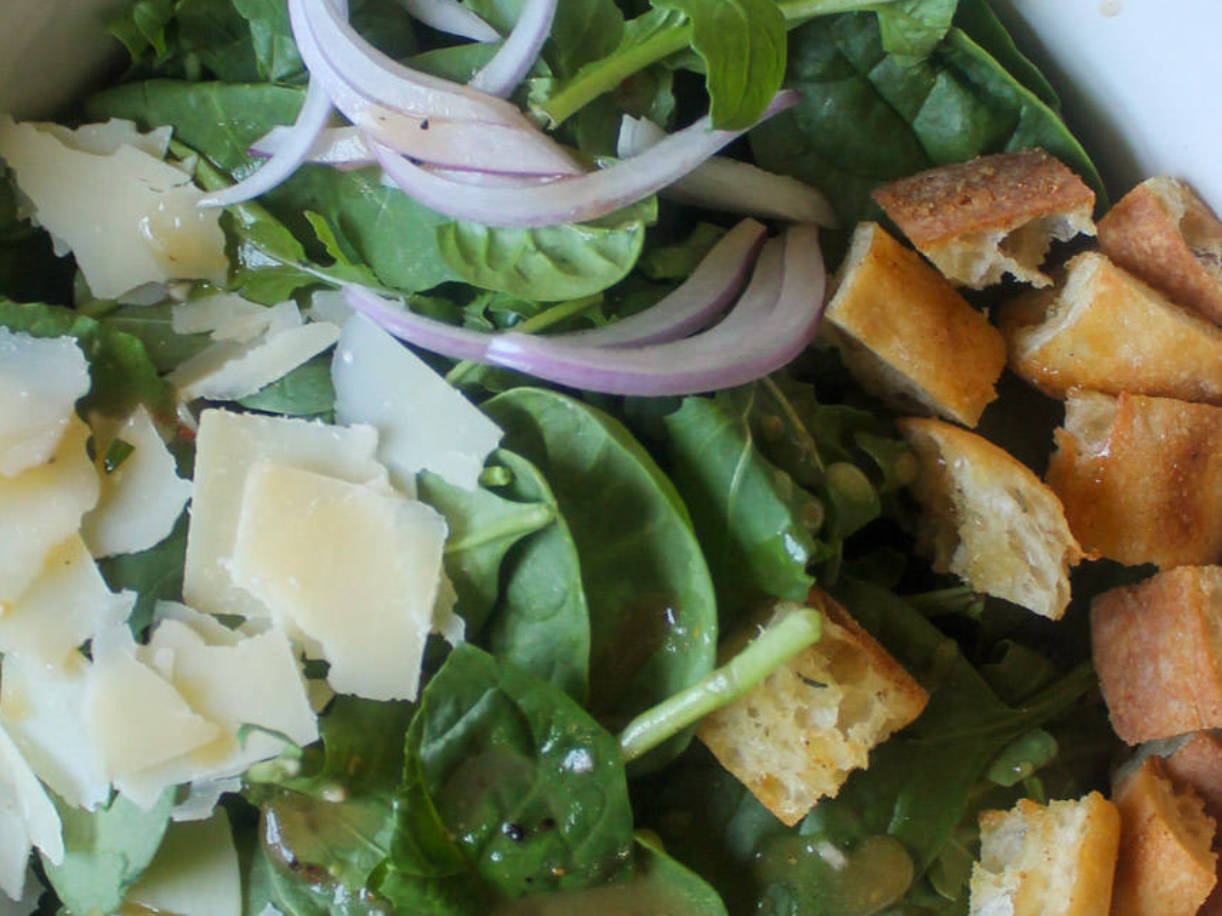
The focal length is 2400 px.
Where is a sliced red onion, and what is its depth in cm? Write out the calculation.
Position in the image: (649, 365)
Edges: (350, 302), (819, 317)
Size in the image = sqrt((819 - 350)**2 + (317 - 302)**2) = 469 px
Actual size ~ 6.4 cm
Distance = focal length * actual size / size in the image = 2400 * 6.4 / 469 = 32.8 cm
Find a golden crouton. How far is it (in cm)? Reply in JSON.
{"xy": [1122, 340], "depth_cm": 33.5}
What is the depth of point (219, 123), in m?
0.347
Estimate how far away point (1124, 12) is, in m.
0.332
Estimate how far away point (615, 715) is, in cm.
33.2
